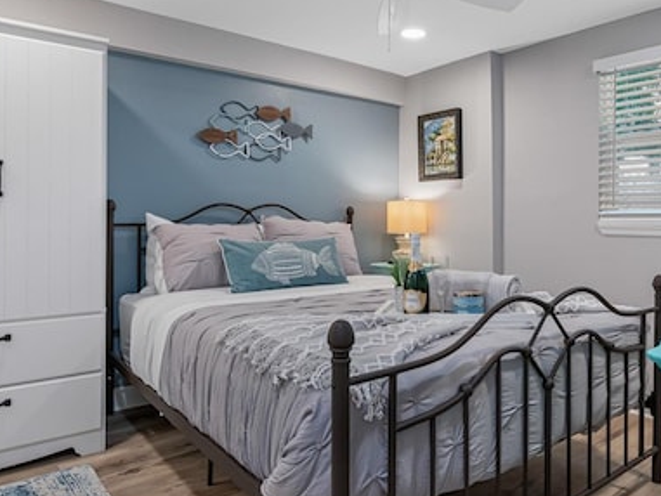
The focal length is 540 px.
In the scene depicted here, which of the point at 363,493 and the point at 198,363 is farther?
the point at 198,363

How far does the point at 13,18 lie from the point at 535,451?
324 centimetres

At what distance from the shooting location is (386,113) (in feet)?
15.4

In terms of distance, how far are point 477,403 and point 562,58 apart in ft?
9.15

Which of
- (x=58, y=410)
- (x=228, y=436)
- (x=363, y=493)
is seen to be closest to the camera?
(x=363, y=493)

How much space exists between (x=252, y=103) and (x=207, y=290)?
153cm

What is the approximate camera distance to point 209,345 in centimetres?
212

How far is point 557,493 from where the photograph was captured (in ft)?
7.45

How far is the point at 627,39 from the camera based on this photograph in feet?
10.3

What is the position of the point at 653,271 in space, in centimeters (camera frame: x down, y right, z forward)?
(14, 193, 309)

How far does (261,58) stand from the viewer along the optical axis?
3.83 metres

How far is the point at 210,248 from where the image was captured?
330 cm

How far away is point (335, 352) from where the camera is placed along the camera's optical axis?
4.41 feet

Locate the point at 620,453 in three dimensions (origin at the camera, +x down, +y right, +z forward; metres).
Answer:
(1.02, 1.44, 2.63)

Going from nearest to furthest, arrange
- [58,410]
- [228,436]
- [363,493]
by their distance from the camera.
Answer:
1. [363,493]
2. [228,436]
3. [58,410]

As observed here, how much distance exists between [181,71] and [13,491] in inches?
99.2

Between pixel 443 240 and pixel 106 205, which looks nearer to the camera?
pixel 106 205

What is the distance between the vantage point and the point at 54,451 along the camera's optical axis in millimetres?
2845

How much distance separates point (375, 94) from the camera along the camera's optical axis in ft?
14.7

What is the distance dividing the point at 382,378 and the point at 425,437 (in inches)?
10.0

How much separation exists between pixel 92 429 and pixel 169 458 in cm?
43

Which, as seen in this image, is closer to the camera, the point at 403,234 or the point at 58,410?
the point at 58,410

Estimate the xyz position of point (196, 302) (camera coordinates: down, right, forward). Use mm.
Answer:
(260, -638, 2720)
